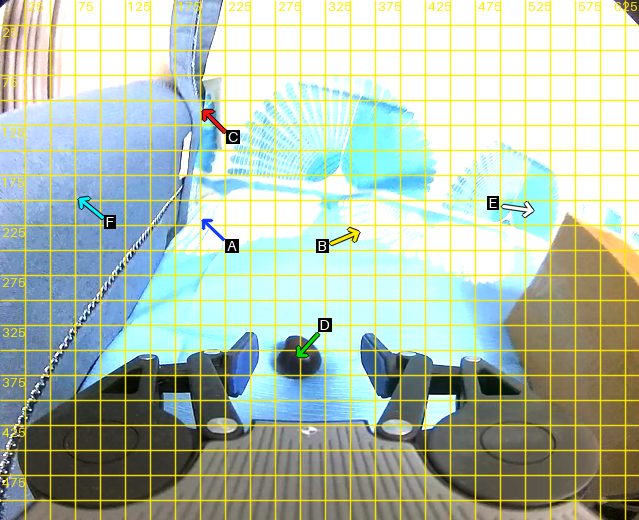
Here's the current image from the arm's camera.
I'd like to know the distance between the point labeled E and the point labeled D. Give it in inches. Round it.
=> 19
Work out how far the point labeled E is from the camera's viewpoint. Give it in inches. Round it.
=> 16
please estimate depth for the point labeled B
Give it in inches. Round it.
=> 14
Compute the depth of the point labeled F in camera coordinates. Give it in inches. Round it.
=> 6
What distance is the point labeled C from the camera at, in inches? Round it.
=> 13
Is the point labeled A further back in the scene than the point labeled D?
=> Yes.
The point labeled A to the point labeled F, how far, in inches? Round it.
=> 8
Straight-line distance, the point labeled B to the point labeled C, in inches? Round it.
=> 10
